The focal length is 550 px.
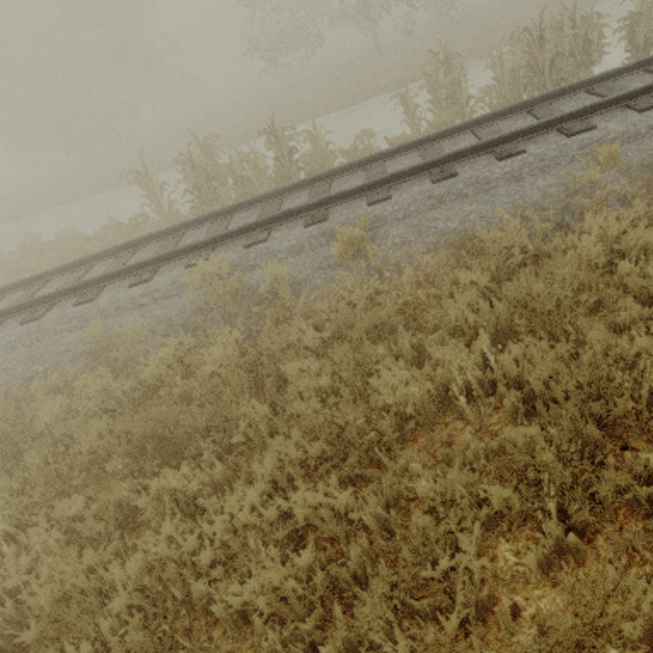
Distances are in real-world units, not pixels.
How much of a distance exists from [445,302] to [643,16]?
1114cm

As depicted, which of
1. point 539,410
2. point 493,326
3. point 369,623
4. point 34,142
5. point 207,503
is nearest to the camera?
point 369,623

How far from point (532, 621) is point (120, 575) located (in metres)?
2.68

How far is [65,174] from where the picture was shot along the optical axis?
111 feet

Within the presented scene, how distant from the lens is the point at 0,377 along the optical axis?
8.14m

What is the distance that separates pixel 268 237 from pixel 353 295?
2.72 metres

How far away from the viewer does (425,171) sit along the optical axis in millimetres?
8101

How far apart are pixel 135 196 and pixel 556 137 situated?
58.8ft

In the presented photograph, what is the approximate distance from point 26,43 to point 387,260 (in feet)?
108

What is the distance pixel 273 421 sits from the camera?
206 inches

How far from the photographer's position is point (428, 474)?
400 cm

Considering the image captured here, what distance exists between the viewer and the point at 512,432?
3.89 m

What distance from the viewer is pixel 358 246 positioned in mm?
7066

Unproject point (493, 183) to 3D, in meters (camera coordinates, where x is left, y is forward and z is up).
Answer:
(-2.30, 7.22, 1.96)

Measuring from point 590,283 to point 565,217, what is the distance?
63.2 inches

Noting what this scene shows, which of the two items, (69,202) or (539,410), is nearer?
(539,410)

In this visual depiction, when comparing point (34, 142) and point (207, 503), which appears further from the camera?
point (34, 142)

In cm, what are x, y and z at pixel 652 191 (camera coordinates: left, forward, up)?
(-373, 590, 154)

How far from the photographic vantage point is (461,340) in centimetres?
515

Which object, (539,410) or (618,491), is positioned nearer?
(618,491)

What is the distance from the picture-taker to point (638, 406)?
12.0 feet

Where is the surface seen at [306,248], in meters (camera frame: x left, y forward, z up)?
(0.26, 7.81, 1.13)

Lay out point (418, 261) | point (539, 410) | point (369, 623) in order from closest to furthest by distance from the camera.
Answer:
point (369, 623) < point (539, 410) < point (418, 261)
